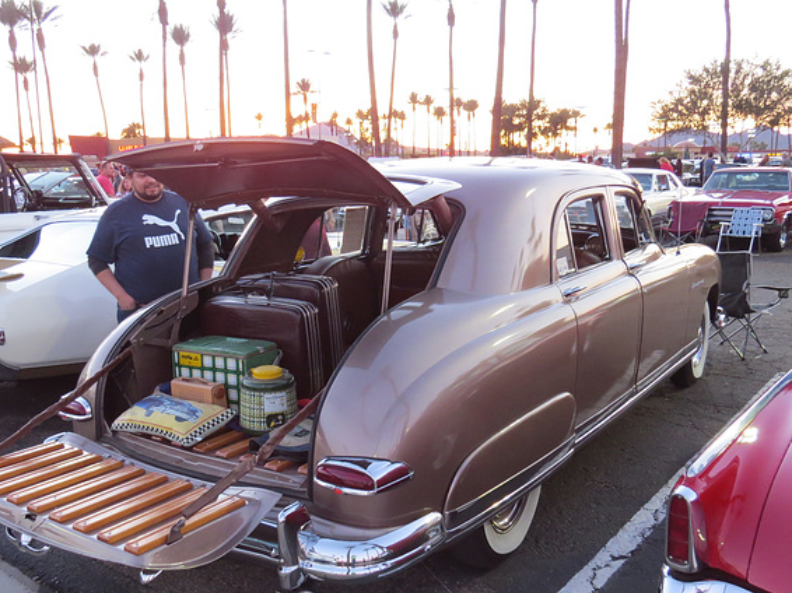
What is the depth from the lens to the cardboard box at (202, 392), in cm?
333.6
